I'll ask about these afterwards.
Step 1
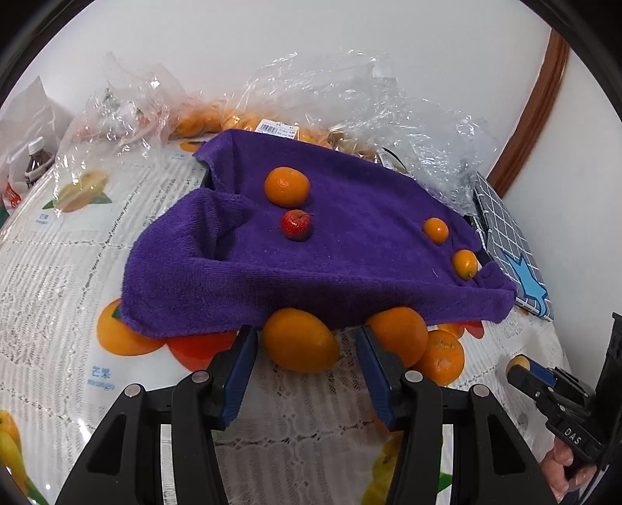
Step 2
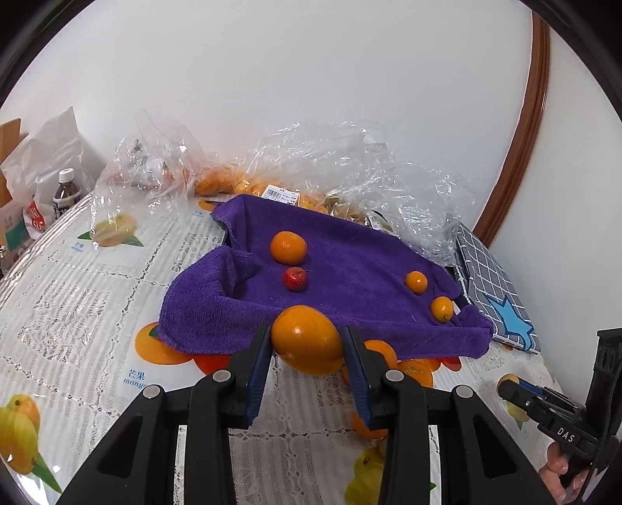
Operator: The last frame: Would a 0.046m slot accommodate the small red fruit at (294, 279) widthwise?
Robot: yes
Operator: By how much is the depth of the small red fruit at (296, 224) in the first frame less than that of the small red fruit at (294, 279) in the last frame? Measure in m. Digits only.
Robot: 0.052
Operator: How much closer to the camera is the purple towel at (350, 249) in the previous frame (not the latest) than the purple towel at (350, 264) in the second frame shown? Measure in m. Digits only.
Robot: 0.116
